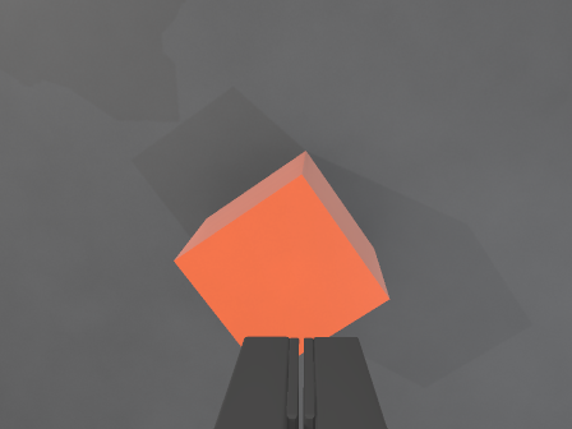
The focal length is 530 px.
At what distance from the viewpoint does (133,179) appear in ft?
0.73

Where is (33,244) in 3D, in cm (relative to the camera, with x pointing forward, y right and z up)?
(23.4, -10.9, -1.3)

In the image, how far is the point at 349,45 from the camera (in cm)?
20.4

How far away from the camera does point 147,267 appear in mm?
234

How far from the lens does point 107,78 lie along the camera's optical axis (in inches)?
8.39

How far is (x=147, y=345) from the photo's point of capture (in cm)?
24.4

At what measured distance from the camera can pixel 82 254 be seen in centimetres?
23.4

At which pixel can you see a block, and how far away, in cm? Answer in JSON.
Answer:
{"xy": [285, 259], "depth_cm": 17.4}

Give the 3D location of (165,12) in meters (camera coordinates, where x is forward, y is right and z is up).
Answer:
(0.205, -0.047, 0.079)

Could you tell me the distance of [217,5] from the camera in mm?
203

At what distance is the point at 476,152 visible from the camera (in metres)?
0.21
